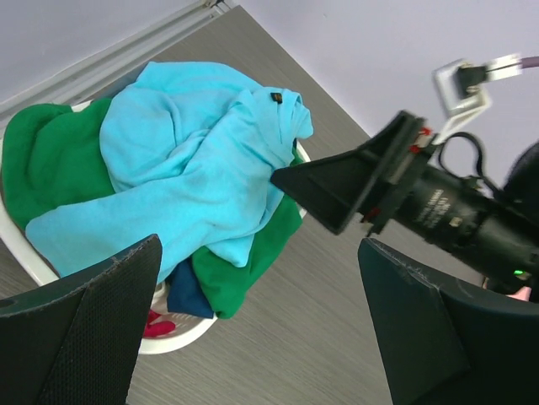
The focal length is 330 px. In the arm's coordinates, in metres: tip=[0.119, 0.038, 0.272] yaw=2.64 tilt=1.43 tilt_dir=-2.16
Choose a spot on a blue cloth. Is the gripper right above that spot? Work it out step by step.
Blue cloth: at (195, 138)
Spot straight below the gripper: (122, 330)
Offset right in the image ≈ -0.002 m
Offset up in the image ≈ 0.146 m
Image right, in the arm's axes = (cos(yaw), sin(yaw)) = (cos(2.64), sin(2.64)) = (-0.877, 0.481)
Image up, in the arm's axes = (-sin(yaw), cos(yaw)) = (-0.481, -0.877)
Move = offset right × image right + offset up × image up = -0.002 × (-0.877, 0.481) + 0.146 × (-0.481, -0.877) = (-0.068, -0.129) m
Goal = tip + move = (0.119, 0.038) + (-0.068, -0.129) = (0.051, -0.091) m
Distance to move = √((-0.068)² + (-0.129)²) = 0.146 m
Lined up (within 0.02 m)? 0.146 ≥ 0.02, so no
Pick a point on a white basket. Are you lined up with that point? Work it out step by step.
White basket: at (191, 326)
Spot straight below the gripper: (122, 330)
Offset right in the image ≈ 0.040 m
Offset up in the image ≈ -0.005 m
Image right, in the arm's axes = (cos(yaw), sin(yaw)) = (cos(2.64), sin(2.64)) = (-0.877, 0.481)
Image up, in the arm's axes = (-sin(yaw), cos(yaw)) = (-0.481, -0.877)
Move = offset right × image right + offset up × image up = 0.040 × (-0.877, 0.481) + (-0.005) × (-0.481, -0.877) = (-0.033, 0.024) m
Goal = tip + move = (0.119, 0.038) + (-0.033, 0.024) = (0.086, 0.062) m
Distance to move = √((-0.033)² + 0.024²) = 0.041 m
Lined up (within 0.02 m)? 0.041 ≥ 0.02, so no
